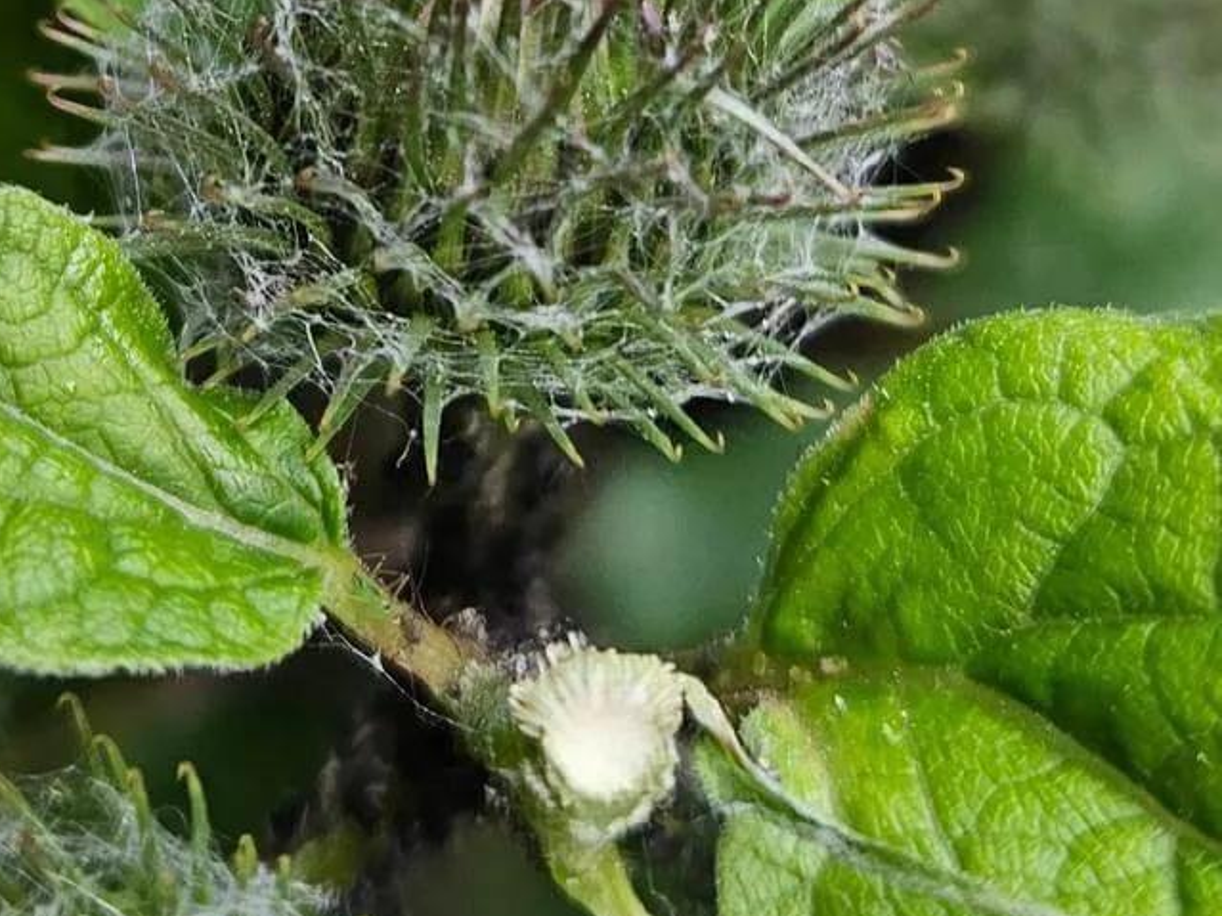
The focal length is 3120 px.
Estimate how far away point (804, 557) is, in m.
0.095
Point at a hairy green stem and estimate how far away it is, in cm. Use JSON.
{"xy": [400, 633], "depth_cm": 9.2}
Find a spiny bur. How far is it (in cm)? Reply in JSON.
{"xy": [511, 65], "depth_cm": 8.8}
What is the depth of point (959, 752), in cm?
8.9
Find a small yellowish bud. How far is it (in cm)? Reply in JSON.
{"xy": [601, 735], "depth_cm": 8.8}
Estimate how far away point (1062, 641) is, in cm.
8.9
